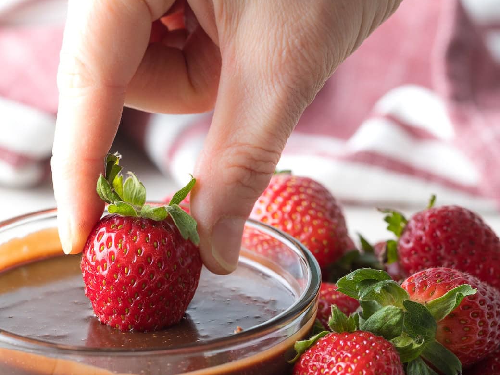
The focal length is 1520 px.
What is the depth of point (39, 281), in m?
0.52
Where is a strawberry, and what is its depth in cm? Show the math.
Location: (140, 257)
Edges: (117, 155), (146, 331)
Apparent size = √((146 - 117)² + (331 - 155)²) = 178 px
True size ≈ 5.5 cm
Depth = focal length × true size / apparent size = 1520 × 5.5 / 178 = 47.0 cm
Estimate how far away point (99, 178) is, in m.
0.48
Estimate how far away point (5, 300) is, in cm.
50.4
